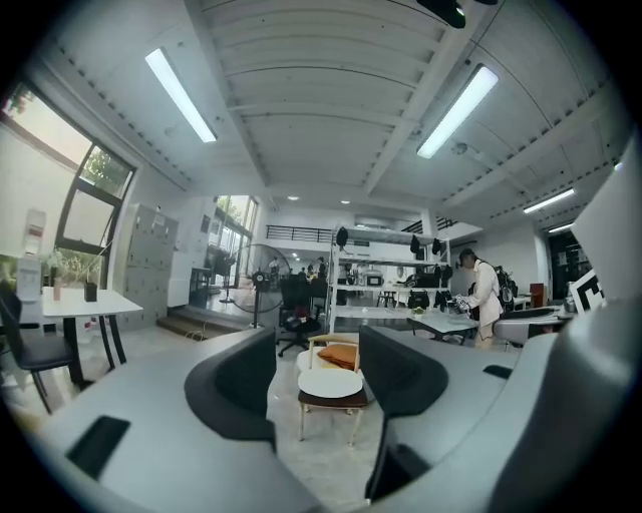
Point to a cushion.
(330, 383)
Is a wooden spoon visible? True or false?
false
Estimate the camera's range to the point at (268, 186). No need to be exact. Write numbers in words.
two hundred eighty-five centimetres
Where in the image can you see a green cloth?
green cloth not visible
